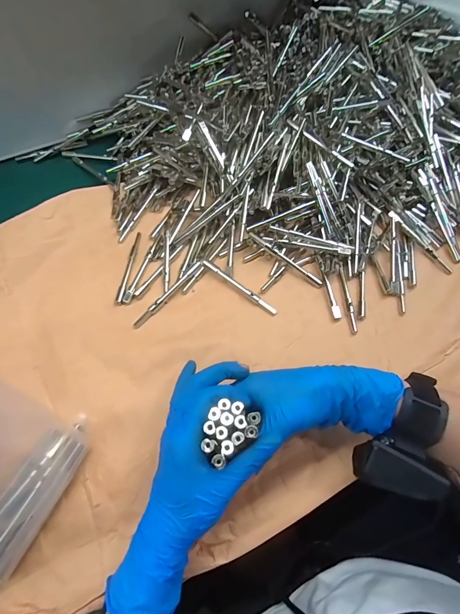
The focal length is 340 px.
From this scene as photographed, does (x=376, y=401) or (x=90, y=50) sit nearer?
(x=376, y=401)

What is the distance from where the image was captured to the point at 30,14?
1.735 feet

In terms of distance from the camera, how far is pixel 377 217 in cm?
48.2

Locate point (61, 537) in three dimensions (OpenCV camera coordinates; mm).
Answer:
(-150, 204, 303)

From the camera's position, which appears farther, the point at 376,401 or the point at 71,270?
the point at 71,270

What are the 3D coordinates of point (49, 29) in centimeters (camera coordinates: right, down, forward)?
(-29.0, -44.4, 54.7)

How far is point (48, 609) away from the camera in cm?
27.5

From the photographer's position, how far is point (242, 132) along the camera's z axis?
1.557ft

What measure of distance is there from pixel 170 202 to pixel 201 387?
32.5cm

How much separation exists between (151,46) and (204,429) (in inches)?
25.55

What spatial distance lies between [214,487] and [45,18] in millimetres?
710

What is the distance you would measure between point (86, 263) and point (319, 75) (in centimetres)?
42.2

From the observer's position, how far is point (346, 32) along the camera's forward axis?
0.525 metres

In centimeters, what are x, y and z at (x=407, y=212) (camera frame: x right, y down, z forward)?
(25.1, -13.3, 48.3)

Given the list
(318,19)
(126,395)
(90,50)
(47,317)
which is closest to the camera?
(126,395)

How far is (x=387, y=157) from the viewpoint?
465 mm

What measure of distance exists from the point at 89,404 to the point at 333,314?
0.293m

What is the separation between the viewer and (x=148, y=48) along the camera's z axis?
59.2 cm

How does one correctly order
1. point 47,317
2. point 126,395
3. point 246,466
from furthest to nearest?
point 47,317
point 126,395
point 246,466

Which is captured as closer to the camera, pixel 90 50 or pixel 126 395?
pixel 126 395

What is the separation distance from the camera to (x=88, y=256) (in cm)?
45.6

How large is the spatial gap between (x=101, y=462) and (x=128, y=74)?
63.7cm

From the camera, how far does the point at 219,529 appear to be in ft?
0.990
